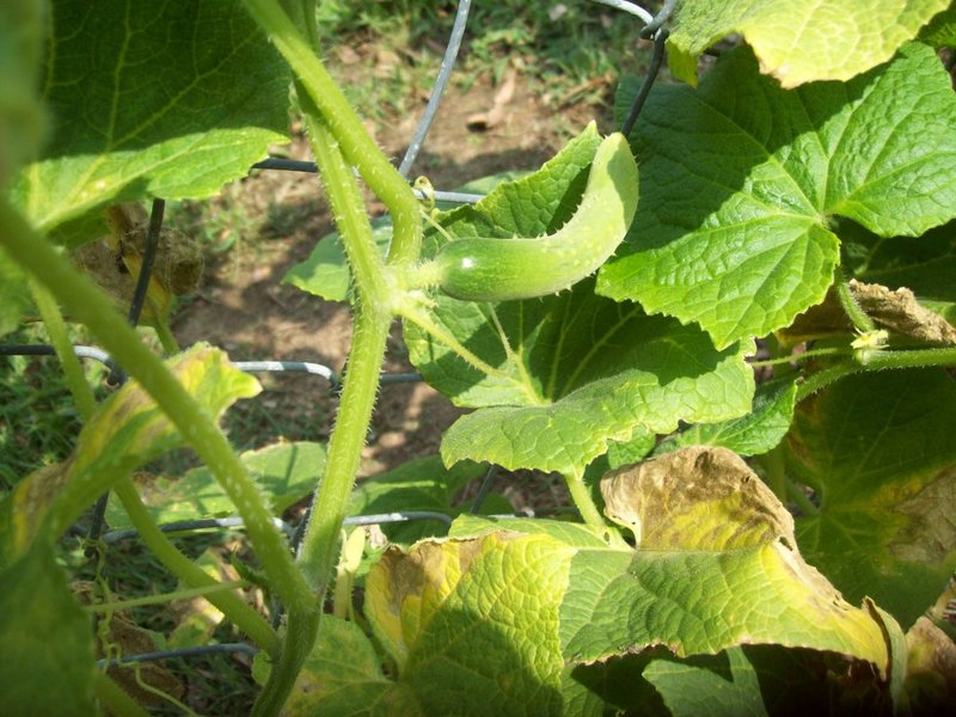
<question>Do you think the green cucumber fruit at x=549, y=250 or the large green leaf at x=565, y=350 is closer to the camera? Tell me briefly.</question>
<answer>Looks like the green cucumber fruit.</answer>
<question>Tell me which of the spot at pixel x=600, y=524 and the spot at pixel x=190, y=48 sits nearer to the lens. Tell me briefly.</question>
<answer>Going with the spot at pixel x=190, y=48.</answer>
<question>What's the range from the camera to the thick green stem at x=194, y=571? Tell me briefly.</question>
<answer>About 46.9 cm.</answer>
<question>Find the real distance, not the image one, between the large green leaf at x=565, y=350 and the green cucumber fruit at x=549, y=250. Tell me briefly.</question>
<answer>Around 10.1 cm.</answer>
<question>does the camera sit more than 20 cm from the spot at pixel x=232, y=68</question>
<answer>yes</answer>
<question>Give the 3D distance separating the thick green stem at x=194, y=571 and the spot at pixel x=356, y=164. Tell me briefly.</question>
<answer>Roughly 13.8 cm in a straight line.</answer>
